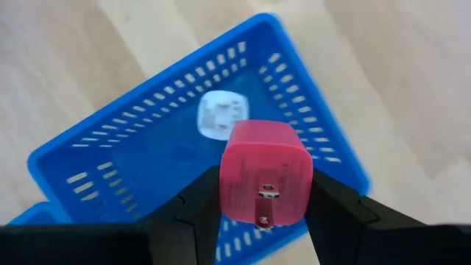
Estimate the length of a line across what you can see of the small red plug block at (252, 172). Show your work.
True size ≈ 3.4 cm
Opposite edges: (220, 169), (311, 179)
Apparent size = √((311 − 220)² + (179 − 169)²) = 92 px
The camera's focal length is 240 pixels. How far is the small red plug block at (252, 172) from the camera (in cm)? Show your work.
Distance = focal length × true size ÷ apparent size = 240 × 3.4 ÷ 92 = 8.9 cm
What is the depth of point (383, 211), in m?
0.063
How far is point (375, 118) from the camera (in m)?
0.180
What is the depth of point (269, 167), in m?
0.085
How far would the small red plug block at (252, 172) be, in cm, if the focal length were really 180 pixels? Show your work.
Distance = focal length × true size ÷ apparent size = 180 × 3.4 ÷ 92 = 6.7 cm
